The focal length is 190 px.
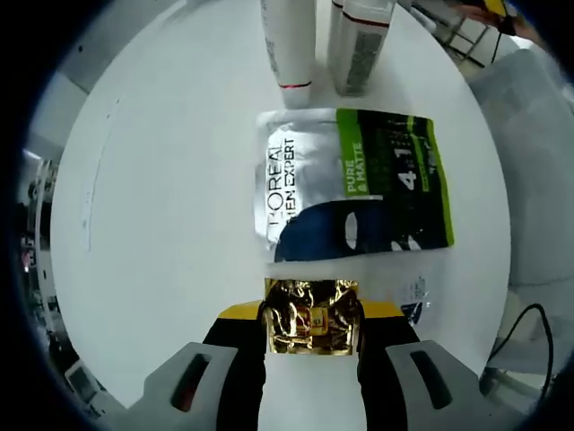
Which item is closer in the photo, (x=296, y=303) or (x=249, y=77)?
(x=296, y=303)

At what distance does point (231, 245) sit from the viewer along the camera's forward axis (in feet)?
0.427

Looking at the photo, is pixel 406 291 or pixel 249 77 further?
pixel 249 77

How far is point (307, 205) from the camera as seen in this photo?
0.128 m

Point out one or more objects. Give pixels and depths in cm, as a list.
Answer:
- flat green sachet (355, 190): 12.8 cm
- tabletop (170, 180): 13.7 cm

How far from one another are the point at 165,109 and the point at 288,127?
0.163m

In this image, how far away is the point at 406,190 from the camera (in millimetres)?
128

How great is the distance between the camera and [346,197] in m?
0.128

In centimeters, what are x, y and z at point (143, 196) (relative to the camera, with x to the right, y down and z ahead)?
(-16.1, -2.5, 13.7)

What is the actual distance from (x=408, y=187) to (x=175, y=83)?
294 millimetres

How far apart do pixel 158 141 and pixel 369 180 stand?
210 mm

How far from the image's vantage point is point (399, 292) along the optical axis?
12.4 cm

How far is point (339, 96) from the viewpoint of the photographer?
0.142 meters

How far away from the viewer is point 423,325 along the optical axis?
121 mm

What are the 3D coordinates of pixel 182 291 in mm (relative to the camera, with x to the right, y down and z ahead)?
(-104, 59, 127)

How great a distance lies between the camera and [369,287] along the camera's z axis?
12.5 centimetres

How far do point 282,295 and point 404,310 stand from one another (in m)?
0.095
